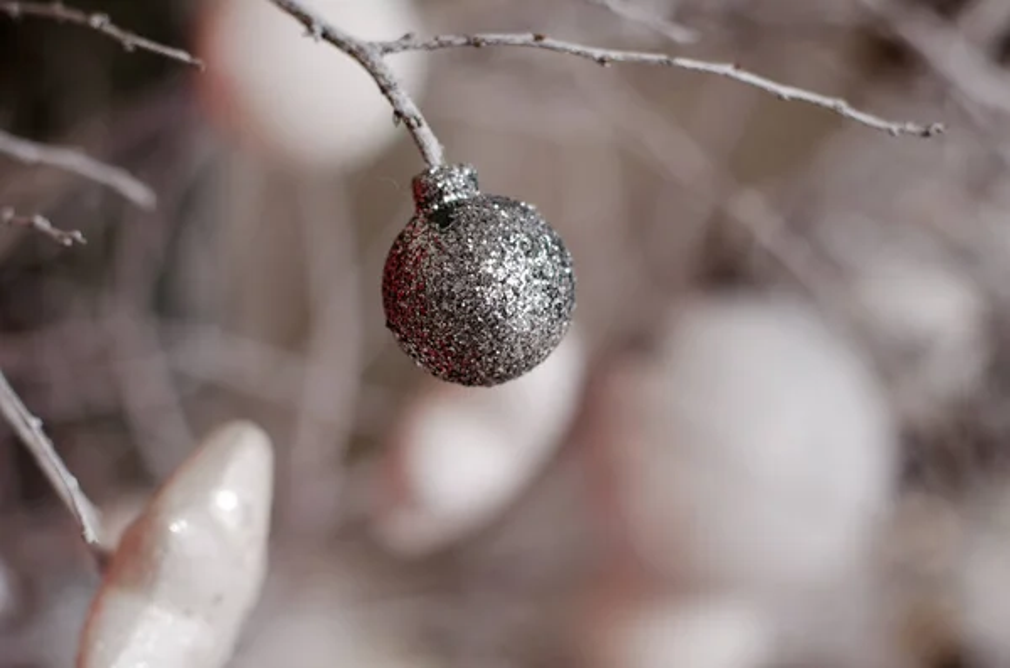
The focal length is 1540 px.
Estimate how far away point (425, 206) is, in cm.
24.8
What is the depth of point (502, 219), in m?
0.243
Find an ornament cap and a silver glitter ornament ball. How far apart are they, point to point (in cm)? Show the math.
Ornament cap: pixel (445, 185), depth: about 24.7 cm
Silver glitter ornament ball: pixel (477, 281), depth: about 23.9 cm
Difference across the image: about 1.6 cm
Depth difference = 24.7 - 23.9 = 0.8 cm
Distance = sqrt(difference across the image^2 + depth difference^2) = sqrt(1.6^2 + 0.8^2) = 1.8 cm
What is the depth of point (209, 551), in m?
0.298
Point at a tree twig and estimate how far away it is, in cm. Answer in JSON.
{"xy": [662, 63], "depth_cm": 24.5}
